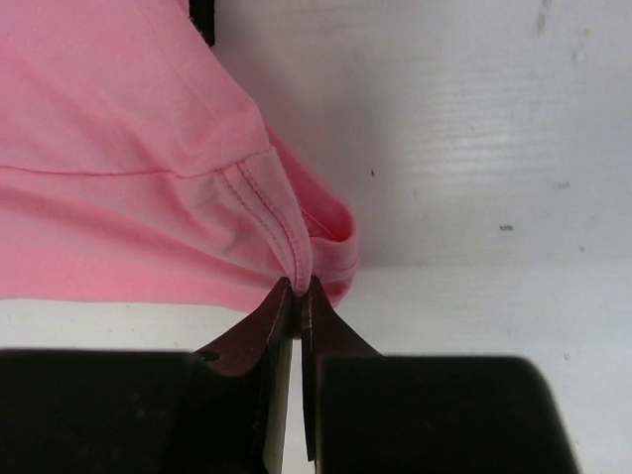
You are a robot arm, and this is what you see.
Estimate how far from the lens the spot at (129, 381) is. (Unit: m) 0.033 metres
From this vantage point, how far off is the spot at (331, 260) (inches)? 5.8 inches
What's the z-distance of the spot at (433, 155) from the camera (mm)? 127 millimetres
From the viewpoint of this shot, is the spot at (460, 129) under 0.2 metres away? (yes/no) yes
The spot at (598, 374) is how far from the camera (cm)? 16.8 centimetres
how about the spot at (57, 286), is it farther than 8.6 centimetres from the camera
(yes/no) yes
